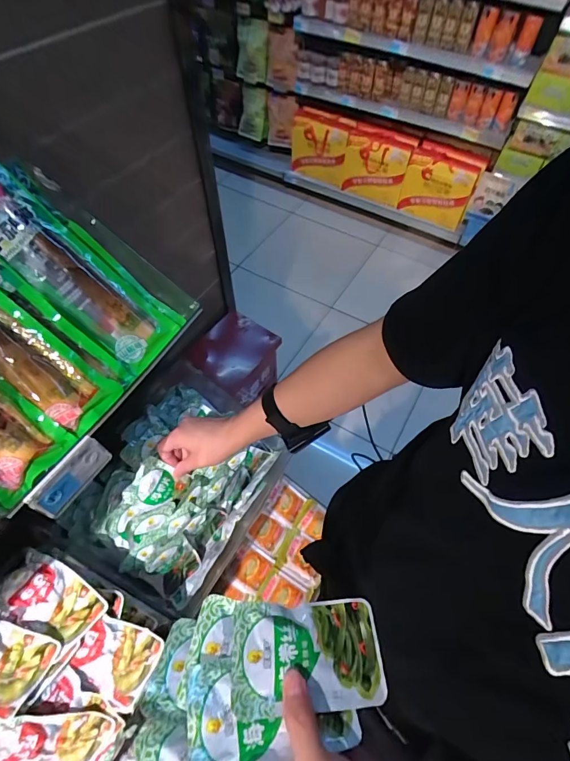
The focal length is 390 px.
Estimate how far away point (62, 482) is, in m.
0.388
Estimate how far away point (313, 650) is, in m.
0.305
